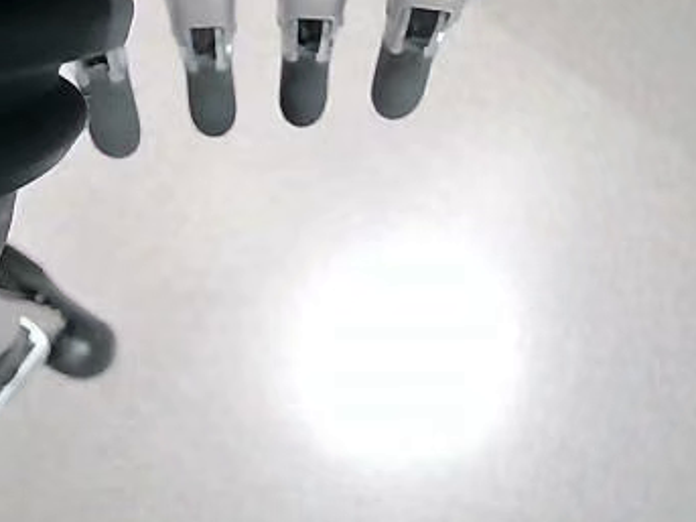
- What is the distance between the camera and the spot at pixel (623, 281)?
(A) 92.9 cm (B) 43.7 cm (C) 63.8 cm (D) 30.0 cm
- C
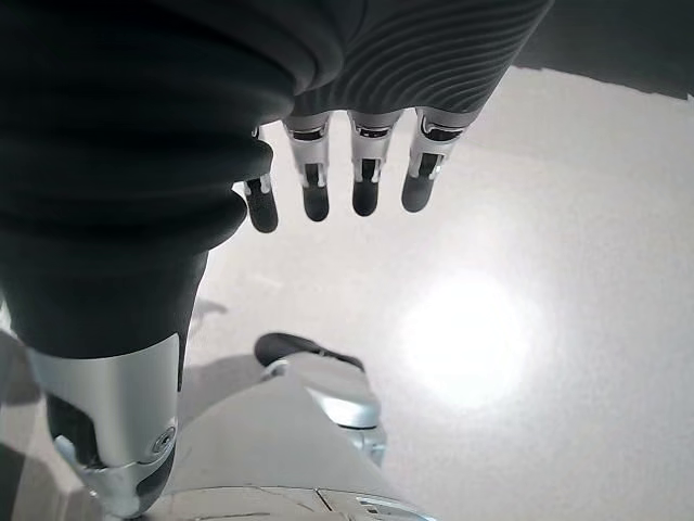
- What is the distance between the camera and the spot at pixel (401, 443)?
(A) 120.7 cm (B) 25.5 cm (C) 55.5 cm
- C
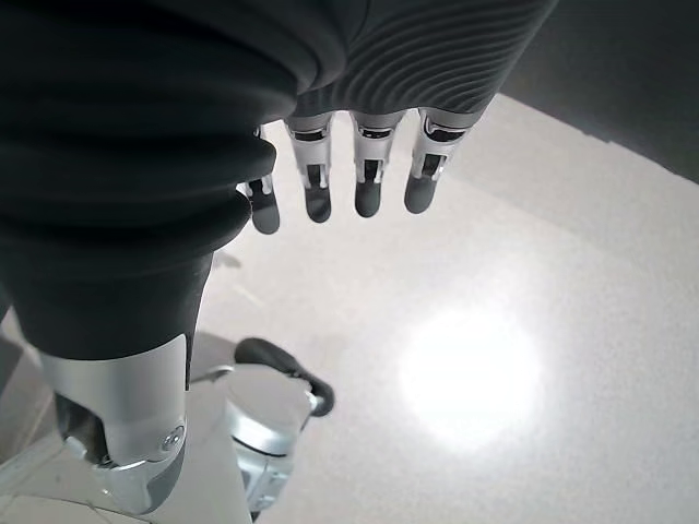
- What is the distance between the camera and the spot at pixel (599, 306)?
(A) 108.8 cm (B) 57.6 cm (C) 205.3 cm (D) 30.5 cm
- B
